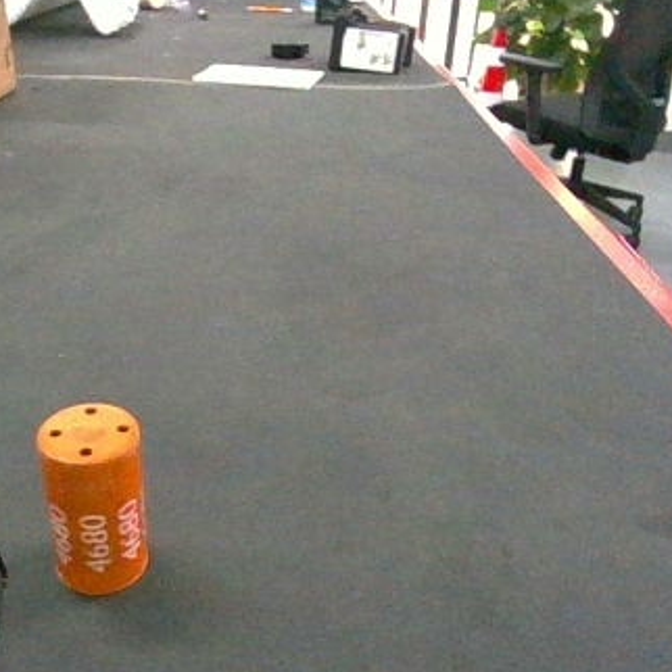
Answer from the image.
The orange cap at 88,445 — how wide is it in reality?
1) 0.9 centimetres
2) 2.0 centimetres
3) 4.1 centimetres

3

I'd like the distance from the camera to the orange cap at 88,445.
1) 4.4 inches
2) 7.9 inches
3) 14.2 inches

3

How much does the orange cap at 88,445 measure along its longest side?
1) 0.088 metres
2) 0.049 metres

1

